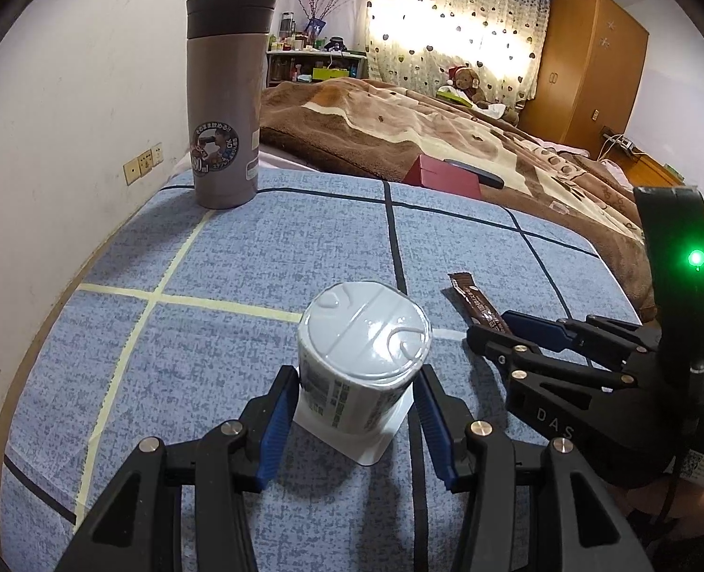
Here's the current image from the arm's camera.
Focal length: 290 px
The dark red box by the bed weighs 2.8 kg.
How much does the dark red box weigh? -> The dark red box weighs 2.8 kg.
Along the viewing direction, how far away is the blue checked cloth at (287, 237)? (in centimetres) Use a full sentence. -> The blue checked cloth at (287, 237) is at a depth of 22.3 cm.
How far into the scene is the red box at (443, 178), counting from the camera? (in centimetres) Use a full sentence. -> The camera is separated from the red box at (443, 178) by 35.7 cm.
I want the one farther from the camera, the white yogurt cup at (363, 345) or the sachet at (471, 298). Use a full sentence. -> Of the white yogurt cup at (363, 345) and the sachet at (471, 298), the one with the larger depth is the sachet.
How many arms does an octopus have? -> An octopus has eight arms.
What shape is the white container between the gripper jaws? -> A short cylinder
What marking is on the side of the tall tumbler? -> It has a round, dark-bordered logo with a cartoon-like figure.
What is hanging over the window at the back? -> A patterned curtain
